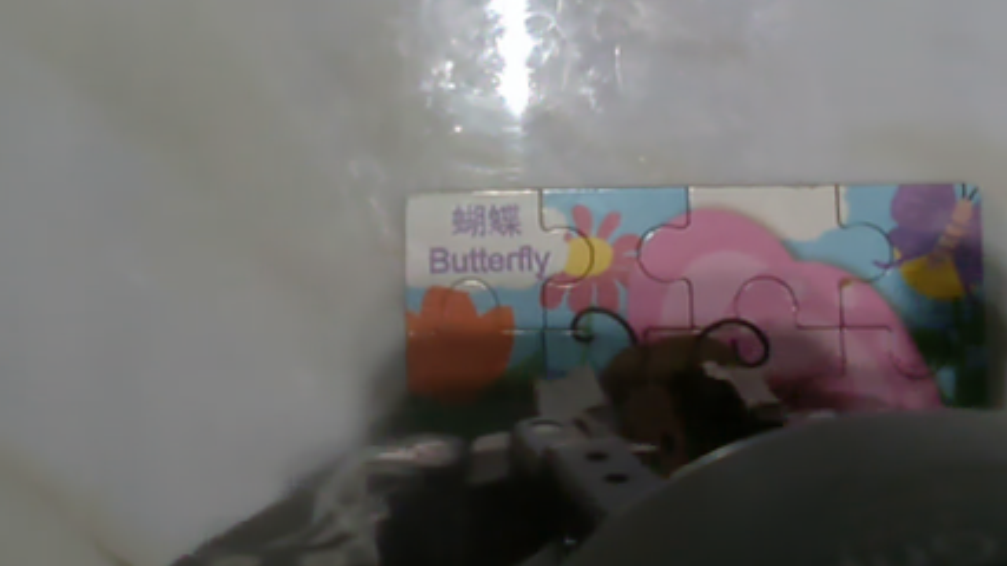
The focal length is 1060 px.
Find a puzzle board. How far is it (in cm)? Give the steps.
Location: (845, 262)
Edge pixels: (406, 302), (984, 295)
Size in pixels = sqrt((984 - 406)**2 + (302 - 295)**2) = 578 px
Physical size ~ 12.1 cm
Depth = focal length * physical size / size in pixels = 1060 * 12.1 / 578 = 22.2 cm
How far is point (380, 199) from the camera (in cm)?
22.9
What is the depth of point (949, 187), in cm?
22.5
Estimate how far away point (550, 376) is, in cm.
22.5
